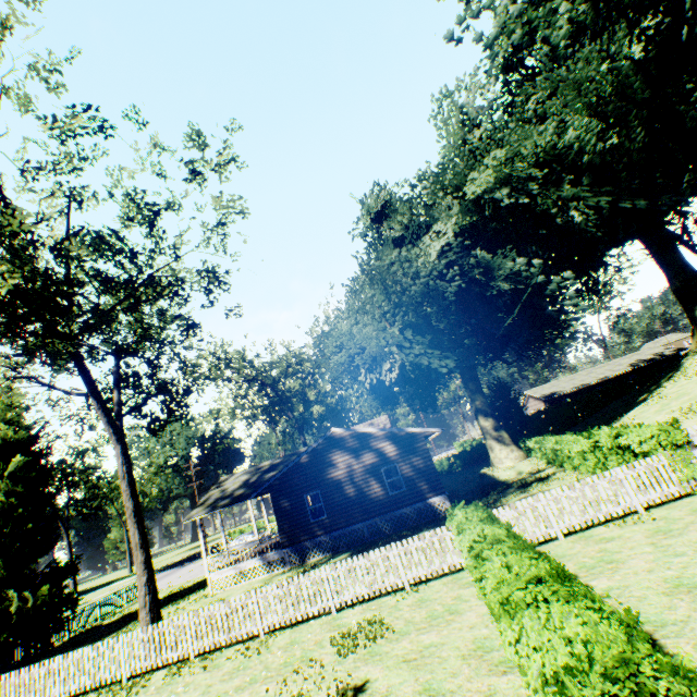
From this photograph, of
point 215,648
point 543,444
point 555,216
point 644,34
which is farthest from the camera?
point 555,216

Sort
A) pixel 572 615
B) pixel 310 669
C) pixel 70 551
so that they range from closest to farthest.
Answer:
1. pixel 572 615
2. pixel 310 669
3. pixel 70 551

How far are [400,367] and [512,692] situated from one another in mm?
22490

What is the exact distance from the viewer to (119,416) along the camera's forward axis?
1630 centimetres

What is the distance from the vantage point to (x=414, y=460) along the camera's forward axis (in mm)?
20891

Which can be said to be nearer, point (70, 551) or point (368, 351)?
point (368, 351)

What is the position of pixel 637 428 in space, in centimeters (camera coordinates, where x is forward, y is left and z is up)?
(1172, -972, -269)

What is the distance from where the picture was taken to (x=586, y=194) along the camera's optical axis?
2308 centimetres

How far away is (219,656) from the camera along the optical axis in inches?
437

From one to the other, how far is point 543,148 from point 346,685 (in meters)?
31.1

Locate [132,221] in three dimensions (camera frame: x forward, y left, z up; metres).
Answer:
(14.84, 9.21, 5.40)

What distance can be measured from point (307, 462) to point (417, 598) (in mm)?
12566

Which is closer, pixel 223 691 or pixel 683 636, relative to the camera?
pixel 683 636

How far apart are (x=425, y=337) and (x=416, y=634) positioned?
21234mm

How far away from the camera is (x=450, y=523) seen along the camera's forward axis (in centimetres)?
1021

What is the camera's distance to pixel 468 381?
1184 inches

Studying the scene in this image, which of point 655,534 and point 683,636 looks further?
point 655,534

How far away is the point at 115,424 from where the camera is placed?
51.0 feet

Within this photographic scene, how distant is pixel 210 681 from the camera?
31.4ft

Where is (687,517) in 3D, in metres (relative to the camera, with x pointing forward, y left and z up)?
(9.30, -9.05, -4.52)

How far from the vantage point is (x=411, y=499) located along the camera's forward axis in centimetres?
2033

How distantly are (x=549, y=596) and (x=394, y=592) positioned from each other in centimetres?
836

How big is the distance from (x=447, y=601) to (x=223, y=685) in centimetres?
623
